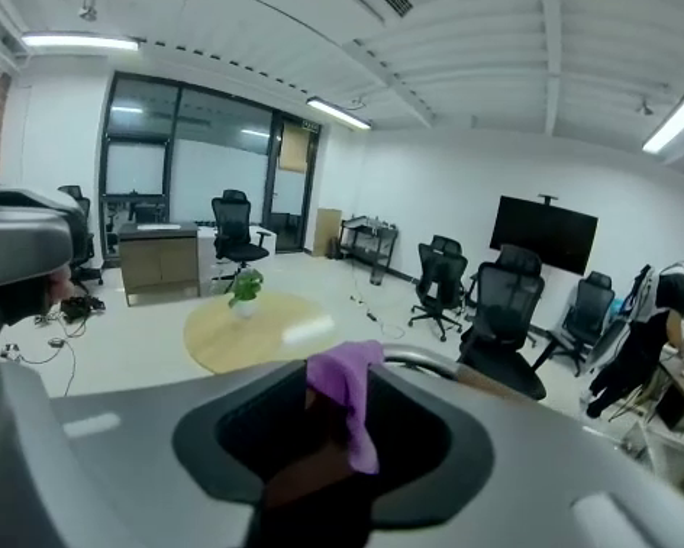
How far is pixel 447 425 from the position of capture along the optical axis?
58mm

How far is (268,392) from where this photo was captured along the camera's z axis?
0.08 metres

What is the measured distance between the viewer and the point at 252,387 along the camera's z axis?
7.3cm

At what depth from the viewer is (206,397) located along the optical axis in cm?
6.1

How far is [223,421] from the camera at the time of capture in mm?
55
